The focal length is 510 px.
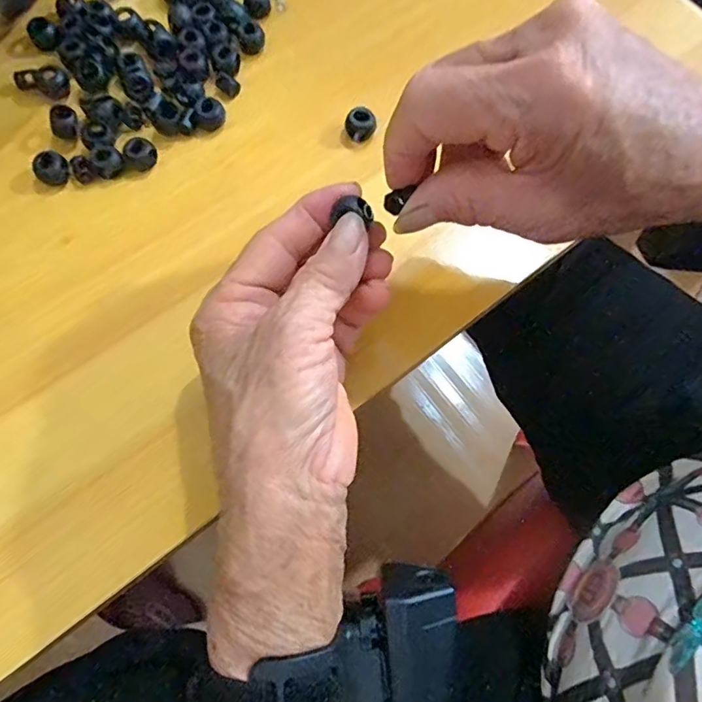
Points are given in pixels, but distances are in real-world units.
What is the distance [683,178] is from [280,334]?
0.468 ft

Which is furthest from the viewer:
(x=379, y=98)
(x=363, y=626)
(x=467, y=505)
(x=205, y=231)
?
(x=467, y=505)

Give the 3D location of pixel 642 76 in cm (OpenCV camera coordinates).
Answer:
(9.0, -8.4, 15.8)

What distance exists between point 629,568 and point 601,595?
0.020 metres

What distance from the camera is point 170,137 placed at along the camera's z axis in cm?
29.5

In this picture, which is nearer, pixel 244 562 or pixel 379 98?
pixel 244 562

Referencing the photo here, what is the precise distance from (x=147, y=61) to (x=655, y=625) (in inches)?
15.93

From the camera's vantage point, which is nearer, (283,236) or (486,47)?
(486,47)

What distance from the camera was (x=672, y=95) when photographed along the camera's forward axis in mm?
162

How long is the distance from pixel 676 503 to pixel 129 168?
0.352m

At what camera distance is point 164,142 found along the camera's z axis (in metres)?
0.294

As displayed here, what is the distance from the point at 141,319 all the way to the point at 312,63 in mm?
191

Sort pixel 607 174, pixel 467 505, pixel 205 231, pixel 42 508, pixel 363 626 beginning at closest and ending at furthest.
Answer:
1. pixel 607 174
2. pixel 363 626
3. pixel 42 508
4. pixel 205 231
5. pixel 467 505

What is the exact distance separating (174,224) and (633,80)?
225 mm

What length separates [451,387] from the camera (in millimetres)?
773

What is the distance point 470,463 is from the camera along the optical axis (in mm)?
740

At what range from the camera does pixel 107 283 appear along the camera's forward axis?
27.4cm

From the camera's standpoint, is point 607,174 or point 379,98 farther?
point 379,98

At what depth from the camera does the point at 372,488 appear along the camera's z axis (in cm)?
72.3

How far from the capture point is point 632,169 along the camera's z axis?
0.165 metres

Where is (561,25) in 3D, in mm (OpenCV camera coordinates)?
(62, -96, 152)

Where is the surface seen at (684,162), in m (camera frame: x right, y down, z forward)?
(0.108, -0.061, 0.165)

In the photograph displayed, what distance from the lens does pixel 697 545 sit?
251 millimetres
